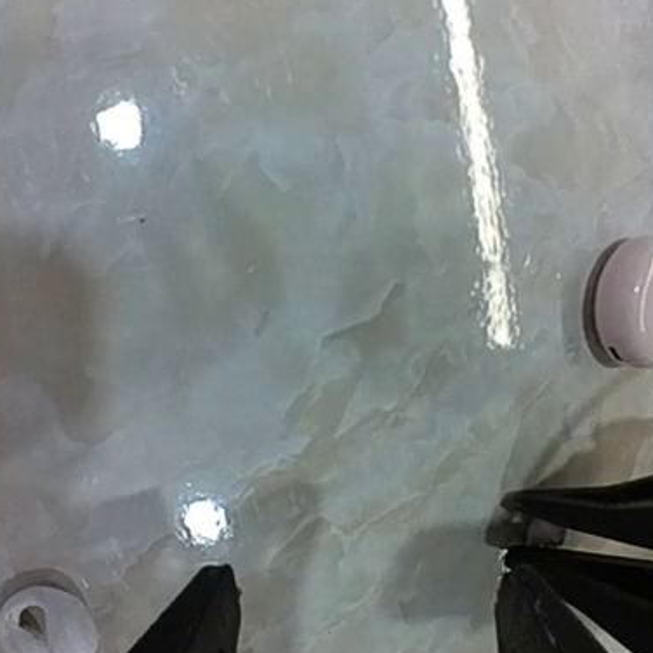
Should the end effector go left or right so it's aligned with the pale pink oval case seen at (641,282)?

right

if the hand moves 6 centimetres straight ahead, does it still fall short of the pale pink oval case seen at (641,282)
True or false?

true

